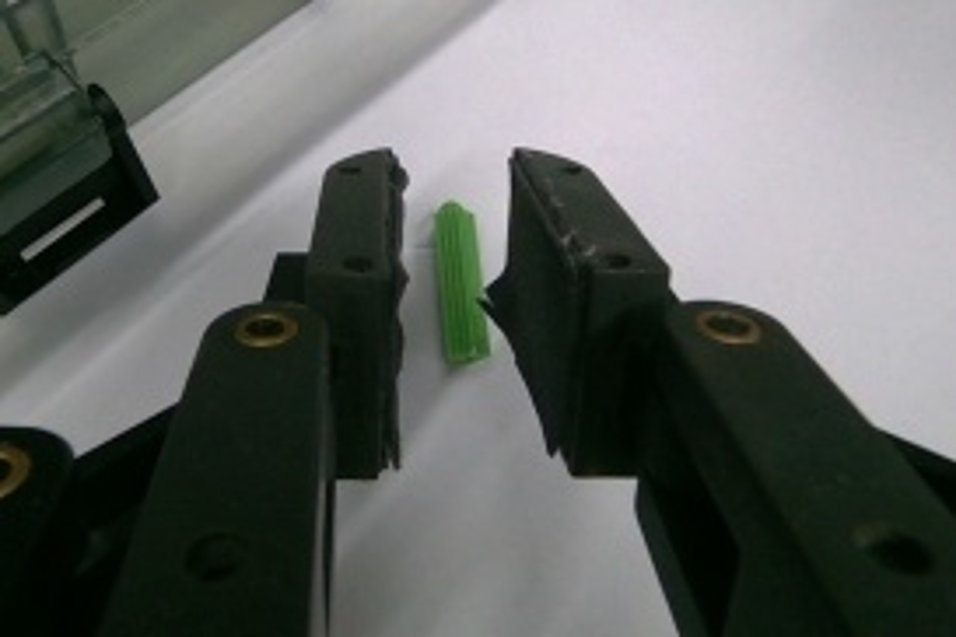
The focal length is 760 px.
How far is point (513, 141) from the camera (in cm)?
13.6
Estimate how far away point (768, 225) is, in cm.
13.9
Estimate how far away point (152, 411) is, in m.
0.108
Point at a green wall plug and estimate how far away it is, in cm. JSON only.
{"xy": [460, 281], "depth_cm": 11.9}
